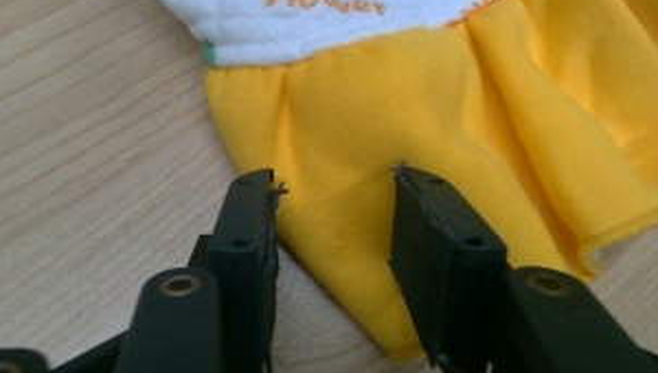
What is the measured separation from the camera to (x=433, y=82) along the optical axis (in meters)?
0.105

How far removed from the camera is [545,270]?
2.92 inches

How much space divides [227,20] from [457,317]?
0.079 metres

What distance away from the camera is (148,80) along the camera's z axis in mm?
125

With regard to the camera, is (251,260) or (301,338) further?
(301,338)

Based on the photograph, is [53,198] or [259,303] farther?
[53,198]

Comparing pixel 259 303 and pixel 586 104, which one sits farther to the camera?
pixel 586 104

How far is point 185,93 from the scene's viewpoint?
125 mm

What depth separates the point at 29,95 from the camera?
0.391ft

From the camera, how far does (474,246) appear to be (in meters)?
0.073

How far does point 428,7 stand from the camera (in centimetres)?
12.0

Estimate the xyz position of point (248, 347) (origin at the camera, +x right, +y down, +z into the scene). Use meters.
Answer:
(-0.013, 0.025, 0.075)

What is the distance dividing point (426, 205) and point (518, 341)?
0.087 ft

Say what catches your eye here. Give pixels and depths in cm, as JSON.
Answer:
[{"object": "yellow hem", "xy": [338, 216], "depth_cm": 9.7}]

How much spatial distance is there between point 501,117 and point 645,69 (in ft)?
0.138

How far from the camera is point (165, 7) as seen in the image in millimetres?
134

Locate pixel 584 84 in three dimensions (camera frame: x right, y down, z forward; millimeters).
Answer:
(68, -27, 132)
